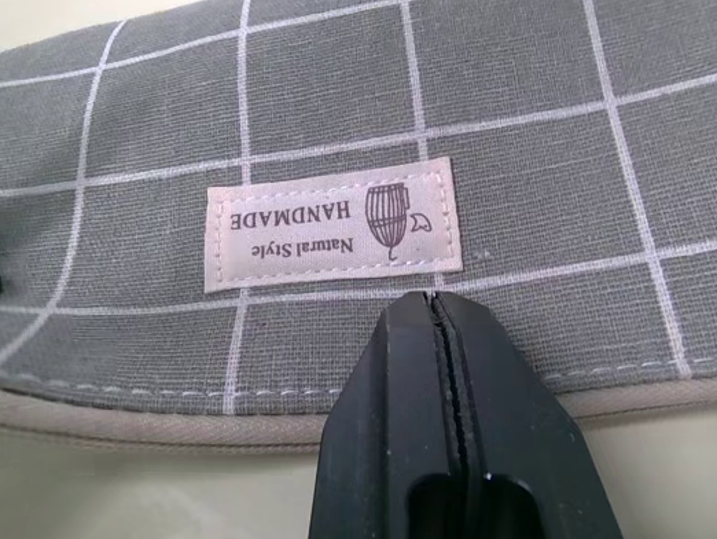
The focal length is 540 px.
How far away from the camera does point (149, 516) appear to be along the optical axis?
0.110 m

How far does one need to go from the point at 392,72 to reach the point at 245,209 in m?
0.043

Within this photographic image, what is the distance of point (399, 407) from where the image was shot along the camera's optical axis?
0.210 feet

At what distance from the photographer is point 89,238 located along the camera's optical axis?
0.404 feet

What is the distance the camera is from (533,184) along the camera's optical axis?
0.333 ft

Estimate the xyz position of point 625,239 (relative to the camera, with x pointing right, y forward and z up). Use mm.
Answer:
(47, 93, 5)

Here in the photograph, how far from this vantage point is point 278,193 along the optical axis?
4.55 inches

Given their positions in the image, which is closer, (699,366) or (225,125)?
(699,366)

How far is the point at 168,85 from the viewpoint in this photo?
5.15 inches

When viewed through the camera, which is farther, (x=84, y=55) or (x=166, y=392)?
(x=84, y=55)

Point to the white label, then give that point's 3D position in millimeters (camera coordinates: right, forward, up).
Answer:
(334,239), at (-5, 110, 6)

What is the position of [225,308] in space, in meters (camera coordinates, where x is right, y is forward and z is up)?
(-0.026, 0.108, -0.008)

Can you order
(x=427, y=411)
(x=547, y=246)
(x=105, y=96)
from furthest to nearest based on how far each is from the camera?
1. (x=105, y=96)
2. (x=547, y=246)
3. (x=427, y=411)

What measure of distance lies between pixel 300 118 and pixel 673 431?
96 millimetres

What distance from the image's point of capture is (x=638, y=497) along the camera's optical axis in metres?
0.090

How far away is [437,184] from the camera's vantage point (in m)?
0.106

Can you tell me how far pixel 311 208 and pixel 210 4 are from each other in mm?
68

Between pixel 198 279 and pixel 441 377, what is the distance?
0.063 metres
